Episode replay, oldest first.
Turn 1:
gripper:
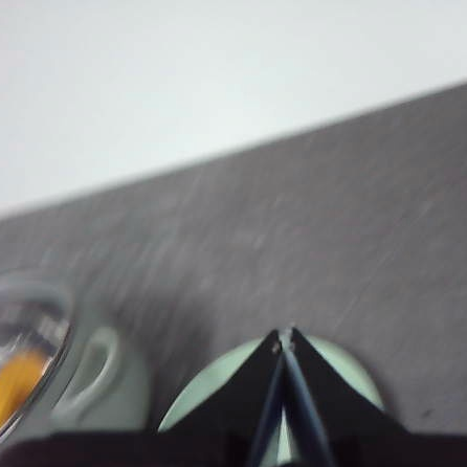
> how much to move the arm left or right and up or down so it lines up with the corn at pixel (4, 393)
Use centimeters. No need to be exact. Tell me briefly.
About 25 centimetres to the left and 20 centimetres down.
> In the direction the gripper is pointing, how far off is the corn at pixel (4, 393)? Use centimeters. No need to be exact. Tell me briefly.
24 centimetres ahead.
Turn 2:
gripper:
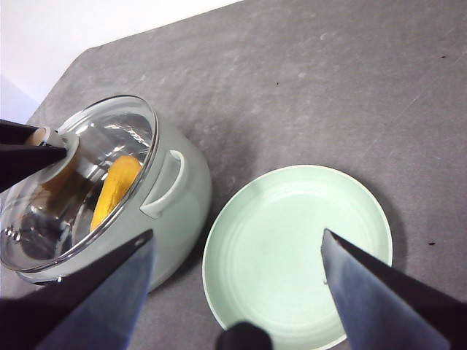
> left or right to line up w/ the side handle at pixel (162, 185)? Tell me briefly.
Hmm, left.
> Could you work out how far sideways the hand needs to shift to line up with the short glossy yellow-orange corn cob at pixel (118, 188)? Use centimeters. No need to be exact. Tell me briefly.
Looks like 16 centimetres to the left.
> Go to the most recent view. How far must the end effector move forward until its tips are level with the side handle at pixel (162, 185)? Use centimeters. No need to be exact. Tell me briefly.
20 centimetres forward.
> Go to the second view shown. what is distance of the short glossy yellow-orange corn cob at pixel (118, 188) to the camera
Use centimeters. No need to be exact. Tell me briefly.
It's roughly 43 centimetres from the lens.
